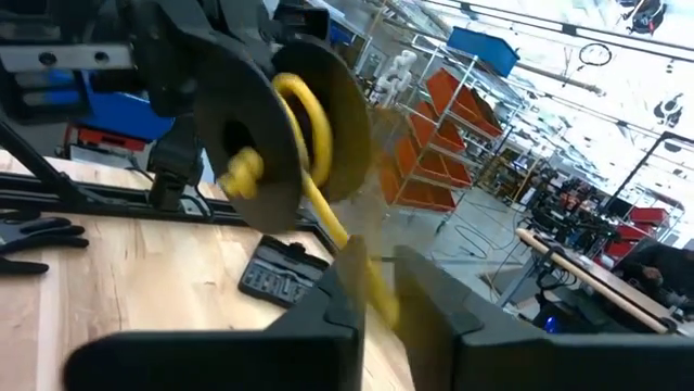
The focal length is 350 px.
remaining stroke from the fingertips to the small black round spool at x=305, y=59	44 mm.
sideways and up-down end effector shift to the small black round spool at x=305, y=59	Left by 27 mm, up by 58 mm.
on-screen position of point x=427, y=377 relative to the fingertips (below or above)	Below.
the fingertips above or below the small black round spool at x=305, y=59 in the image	Below.
